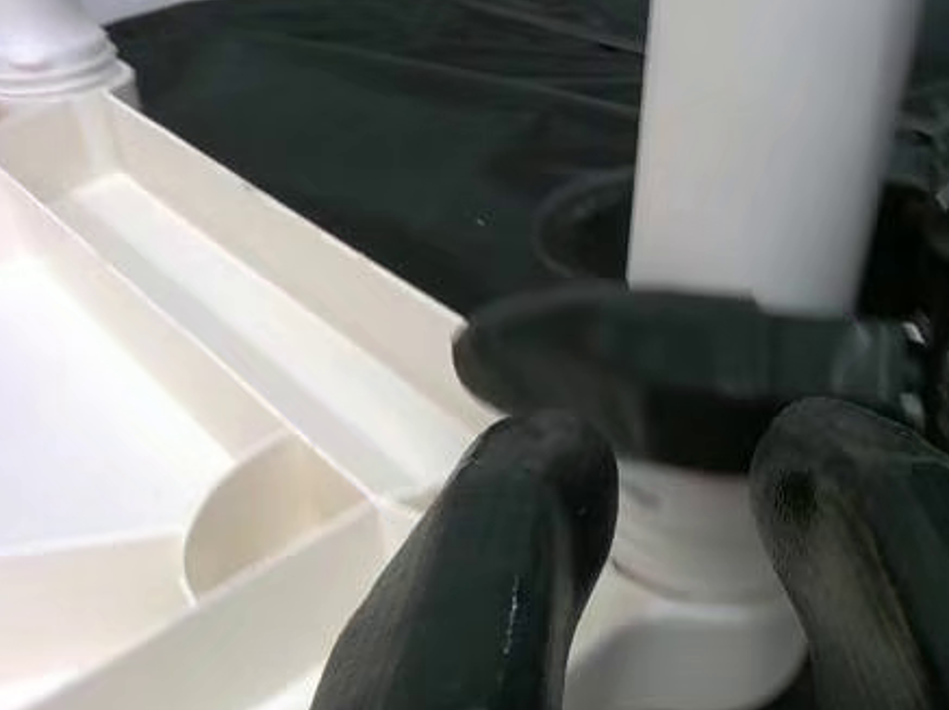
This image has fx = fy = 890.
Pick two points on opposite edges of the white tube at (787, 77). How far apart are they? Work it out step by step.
True size ≈ 3.6 cm
Edges: (648, 64), (901, 89)
Size in the image = √((901 - 648)² + (89 - 64)²) = 254 px
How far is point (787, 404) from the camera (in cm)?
10.8
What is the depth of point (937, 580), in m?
0.064
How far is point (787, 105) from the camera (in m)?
0.120
